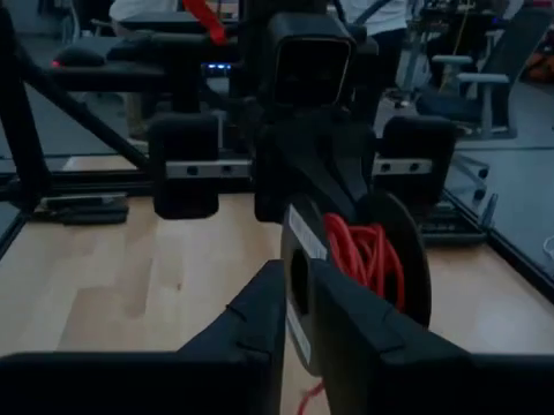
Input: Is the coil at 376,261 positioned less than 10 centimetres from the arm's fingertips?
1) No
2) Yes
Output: 2) Yes
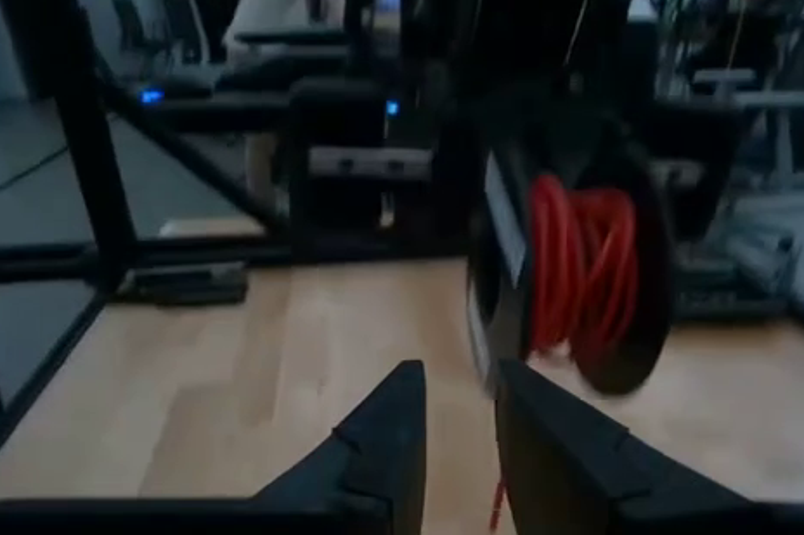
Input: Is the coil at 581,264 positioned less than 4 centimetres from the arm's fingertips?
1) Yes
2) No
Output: 2) No
